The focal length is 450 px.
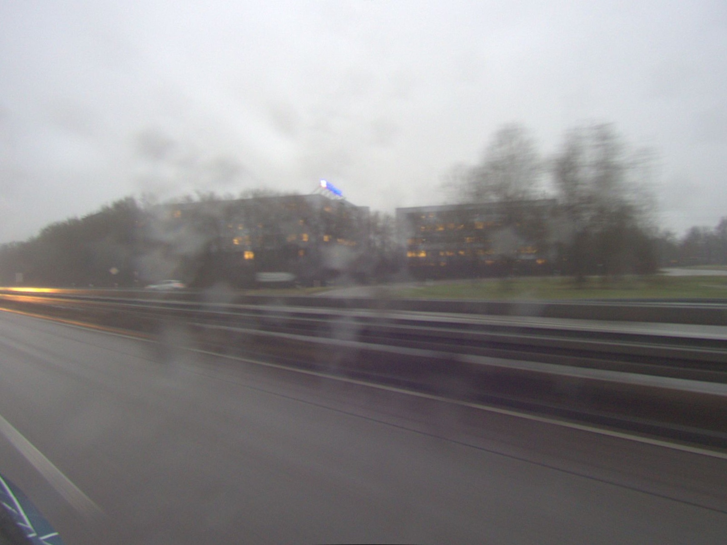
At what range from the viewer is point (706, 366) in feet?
14.6

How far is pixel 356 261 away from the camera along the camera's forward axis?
70.7 m

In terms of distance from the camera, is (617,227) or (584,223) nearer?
(584,223)

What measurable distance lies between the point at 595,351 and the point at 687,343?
103 cm

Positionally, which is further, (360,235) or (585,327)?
(360,235)

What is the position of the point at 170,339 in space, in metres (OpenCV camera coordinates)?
(-4.90, 1.66, 11.60)

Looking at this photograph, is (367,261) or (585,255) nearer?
(585,255)

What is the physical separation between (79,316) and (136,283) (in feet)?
147

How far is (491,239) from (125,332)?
28909mm

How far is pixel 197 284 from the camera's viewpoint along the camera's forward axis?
219 ft

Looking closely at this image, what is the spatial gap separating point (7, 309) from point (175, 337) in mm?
20747

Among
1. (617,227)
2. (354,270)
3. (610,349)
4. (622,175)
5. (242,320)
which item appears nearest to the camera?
(610,349)

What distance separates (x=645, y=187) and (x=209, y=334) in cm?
3446

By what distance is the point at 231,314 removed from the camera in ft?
36.7

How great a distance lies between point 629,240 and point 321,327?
32.7 metres

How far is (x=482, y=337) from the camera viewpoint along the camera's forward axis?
20.2 feet

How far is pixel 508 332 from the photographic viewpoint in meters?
6.67

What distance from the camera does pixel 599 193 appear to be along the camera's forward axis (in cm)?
3349

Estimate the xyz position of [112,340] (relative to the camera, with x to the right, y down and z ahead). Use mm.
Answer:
(-6537, 1716, 11915)

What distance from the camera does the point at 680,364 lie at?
459cm

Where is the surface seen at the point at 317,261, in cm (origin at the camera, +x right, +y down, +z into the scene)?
(-677, -158, 6700)

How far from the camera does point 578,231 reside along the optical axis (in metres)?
34.0

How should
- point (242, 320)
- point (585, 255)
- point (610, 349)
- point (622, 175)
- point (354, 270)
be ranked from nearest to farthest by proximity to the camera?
1. point (610, 349)
2. point (242, 320)
3. point (622, 175)
4. point (585, 255)
5. point (354, 270)
